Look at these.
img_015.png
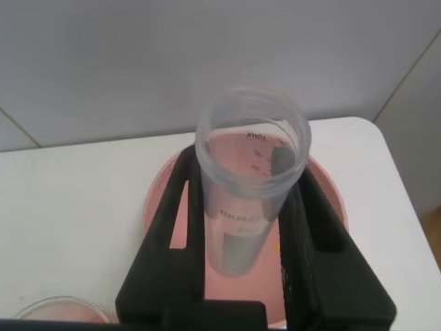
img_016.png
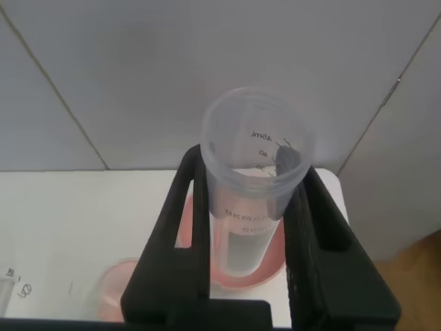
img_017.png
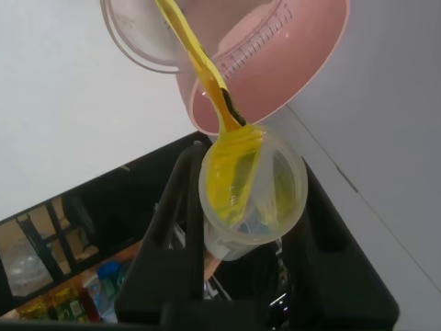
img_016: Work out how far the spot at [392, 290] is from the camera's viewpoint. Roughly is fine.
I'd say 104 cm.

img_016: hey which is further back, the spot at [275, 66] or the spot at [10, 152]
That would be the spot at [10, 152].

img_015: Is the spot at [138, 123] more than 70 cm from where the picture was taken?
Nope

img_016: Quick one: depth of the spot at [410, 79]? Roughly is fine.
That's 34 cm.

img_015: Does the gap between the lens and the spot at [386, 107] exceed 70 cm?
Nope

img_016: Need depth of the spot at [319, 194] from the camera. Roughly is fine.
Looks like 10 cm.

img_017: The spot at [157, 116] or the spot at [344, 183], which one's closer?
The spot at [157, 116] sits closer.

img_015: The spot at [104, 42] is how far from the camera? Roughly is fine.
I'd say 23 cm.

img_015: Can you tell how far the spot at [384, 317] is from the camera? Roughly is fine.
6 cm or so.

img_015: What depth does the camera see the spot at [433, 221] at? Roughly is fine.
Roughly 101 cm from the viewpoint.

